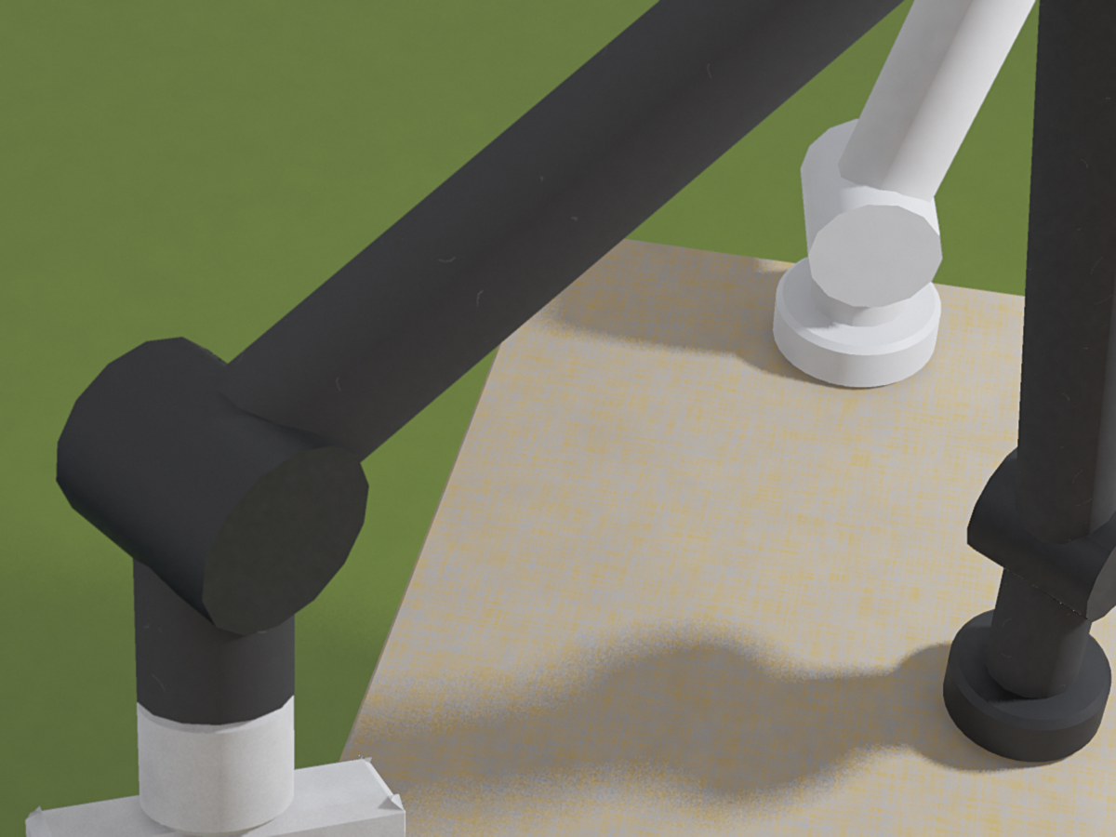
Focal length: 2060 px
Operator: depth from camera for the point at (924,333)
Robot: 1.30 m
Operator: Report the depth value at the point at (859,236).
Robot: 1.23 m
Operator: Who is nearer to the camera, the point at (821,223) or the point at (1098,294)?
Robot: The point at (1098,294)
